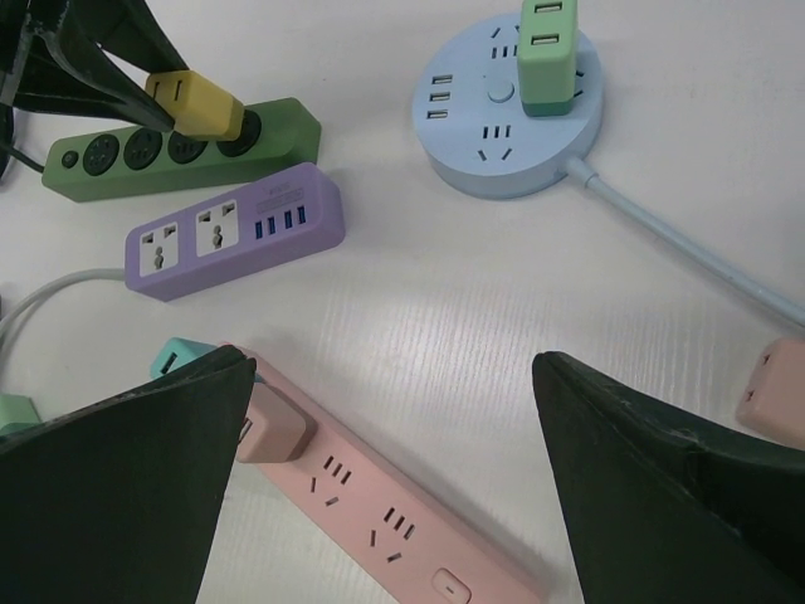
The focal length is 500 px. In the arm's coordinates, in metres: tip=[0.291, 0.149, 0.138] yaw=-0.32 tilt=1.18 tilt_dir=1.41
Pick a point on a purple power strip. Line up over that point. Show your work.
Purple power strip: pixel (281, 219)
Where the gripper would land: (479, 396)
Gap right in the image ≈ -0.114 m
Gap up in the image ≈ 0.109 m
Image right, in the arm's axes = (cos(yaw), sin(yaw)) = (cos(-0.32), sin(-0.32)) = (0.949, -0.315)
Image up, in the arm's axes = (-sin(yaw), cos(yaw)) = (0.315, 0.949)
Move = gap right * image right + gap up * image up = -0.114 * (0.949, -0.315) + 0.109 * (0.315, 0.949) = (-0.074, 0.139) m
New position = tip + move = (0.291, 0.149) + (-0.074, 0.139) = (0.217, 0.288) m
Length of the move = sqrt((-0.074)^2 + 0.139^2) = 0.157 m
Lined up to begin with (within 0.02 m)? 0.157 >= 0.02, so no
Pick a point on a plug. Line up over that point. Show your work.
Plug: pixel (208, 113)
Where the gripper would land: (479, 396)
Gap right in the image ≈ -0.139 m
Gap up in the image ≈ 0.162 m
Image right, in the arm's axes = (cos(yaw), sin(yaw)) = (cos(-0.32), sin(-0.32)) = (0.949, -0.315)
Image up, in the arm's axes = (-sin(yaw), cos(yaw)) = (0.315, 0.949)
Move = gap right * image right + gap up * image up = -0.139 * (0.949, -0.315) + 0.162 * (0.315, 0.949) = (-0.081, 0.198) m
New position = tip + move = (0.291, 0.149) + (-0.081, 0.198) = (0.210, 0.347) m
Length of the move = sqrt((-0.081)^2 + 0.198^2) = 0.214 m
Lined up to begin with (within 0.02 m)? 0.214 >= 0.02, so no
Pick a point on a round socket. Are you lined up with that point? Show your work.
Round socket: pixel (102, 151)
Where the gripper would land: (479, 396)
Gap right in the image ≈ -0.286 m
Gap up in the image ≈ 0.195 m
Image right, in the arm's axes = (cos(yaw), sin(yaw)) = (cos(-0.32), sin(-0.32)) = (0.949, -0.315)
Image up, in the arm's axes = (-sin(yaw), cos(yaw)) = (0.315, 0.949)
Move = gap right * image right + gap up * image up = -0.286 * (0.949, -0.315) + 0.195 * (0.315, 0.949) = (-0.210, 0.275) m
New position = tip + move = (0.291, 0.149) + (-0.210, 0.275) = (0.081, 0.424) m
Length of the move = sqrt((-0.210)^2 + 0.275^2) = 0.346 m
Lined up (within 0.02 m)? 0.346 >= 0.02, so no
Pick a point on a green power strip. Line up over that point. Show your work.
Green power strip: pixel (127, 162)
Where the gripper would land: (479, 396)
Gap right in the image ≈ -0.256 m
Gap up in the image ≈ 0.178 m
Image right, in the arm's axes = (cos(yaw), sin(yaw)) = (cos(-0.32), sin(-0.32)) = (0.949, -0.315)
Image up, in the arm's axes = (-sin(yaw), cos(yaw)) = (0.315, 0.949)
Move = gap right * image right + gap up * image up = -0.256 * (0.949, -0.315) + 0.178 * (0.315, 0.949) = (-0.187, 0.250) m
New position = tip + move = (0.291, 0.149) + (-0.187, 0.250) = (0.104, 0.399) m
Length of the move = sqrt((-0.187)^2 + 0.250^2) = 0.312 m
Lined up to begin with (within 0.02 m)? 0.312 >= 0.02, so no
